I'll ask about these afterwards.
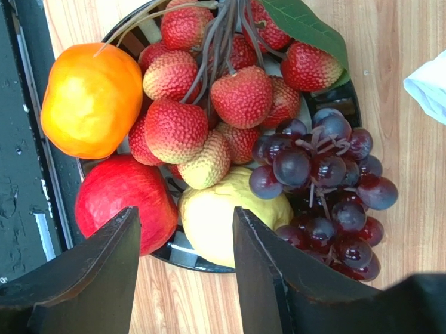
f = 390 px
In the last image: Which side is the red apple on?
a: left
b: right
a
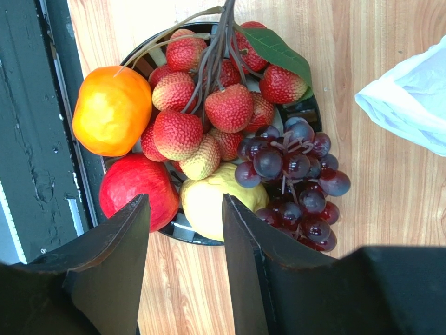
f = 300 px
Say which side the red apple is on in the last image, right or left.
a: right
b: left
b
